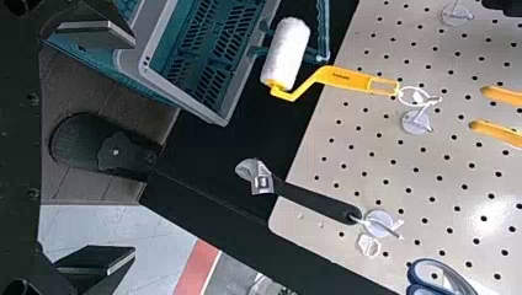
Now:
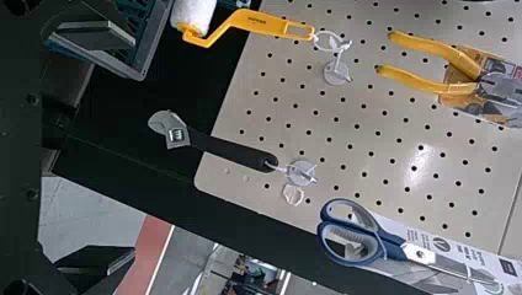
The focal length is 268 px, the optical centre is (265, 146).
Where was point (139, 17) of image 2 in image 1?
[226, 70]
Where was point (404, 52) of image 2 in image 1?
[493, 101]
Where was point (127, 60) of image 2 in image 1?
[214, 108]
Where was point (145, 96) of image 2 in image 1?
[223, 138]
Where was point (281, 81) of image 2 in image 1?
[357, 129]
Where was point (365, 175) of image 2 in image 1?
[450, 231]
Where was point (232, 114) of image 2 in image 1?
[307, 161]
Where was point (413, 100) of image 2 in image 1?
[506, 152]
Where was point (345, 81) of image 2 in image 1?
[425, 131]
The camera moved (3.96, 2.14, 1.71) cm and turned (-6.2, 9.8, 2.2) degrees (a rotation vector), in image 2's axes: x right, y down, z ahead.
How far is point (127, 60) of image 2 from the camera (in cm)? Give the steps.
Match in image 1: (214, 108)
Lens distortion: small
Corrected for the turn = (214, 108) rotated by (6.2, -9.8, -2.2) degrees = (161, 78)
Disparity in x = 161 - 127 = 34 px
Pixels from centre = 161 - 265 = -104 px
Depth = (focal length · move right - pixels from centre · move ahead) / disparity = (268 · 3.96 - (-104) · 1.71) / 34 = (1061.28 - (-177.84)) / 34 = 1239.12 / 34 = 36.4 cm
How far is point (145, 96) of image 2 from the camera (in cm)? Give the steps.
Match in image 1: (223, 138)
Lens distortion: small
Corrected for the turn = (223, 138) rotated by (6.2, -9.8, -2.2) degrees = (173, 110)
Disparity in x = 173 - 145 = 28 px
Pixels from centre = 173 - 265 = -92 px
Depth = (focal length · move right - pixels from centre · move ahead) / disparity = (268 · 3.96 - (-92) · 1.71) / 28 = (1061.28 - (-157.32)) / 28 = 1218.6 / 28 = 43.5 cm
